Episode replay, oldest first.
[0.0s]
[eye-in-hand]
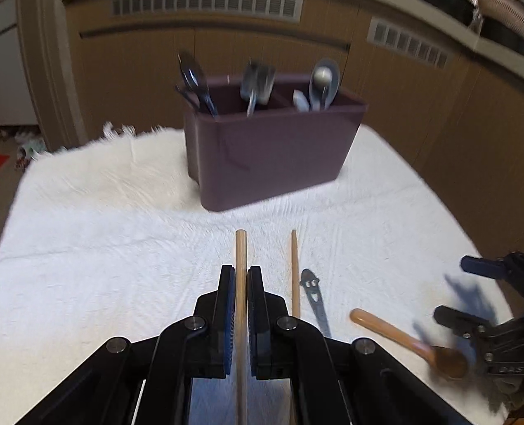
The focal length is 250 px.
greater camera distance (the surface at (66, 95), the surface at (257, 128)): The surface at (66, 95).
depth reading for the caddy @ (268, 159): 22.8 centimetres.
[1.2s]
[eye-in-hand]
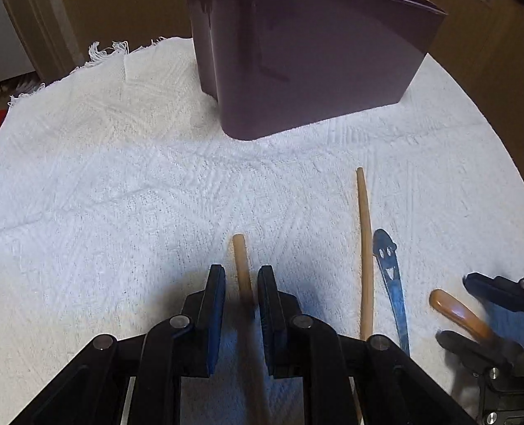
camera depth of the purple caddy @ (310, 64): 12.2 centimetres.
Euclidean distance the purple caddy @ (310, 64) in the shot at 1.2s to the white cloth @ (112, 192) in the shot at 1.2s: 14.1 centimetres.
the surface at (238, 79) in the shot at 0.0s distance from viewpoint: 24.0 centimetres.
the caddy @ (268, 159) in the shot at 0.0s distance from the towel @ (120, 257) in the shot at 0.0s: 16.1 centimetres.
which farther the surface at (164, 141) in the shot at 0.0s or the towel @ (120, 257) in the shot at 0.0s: The surface at (164, 141) in the shot at 0.0s.
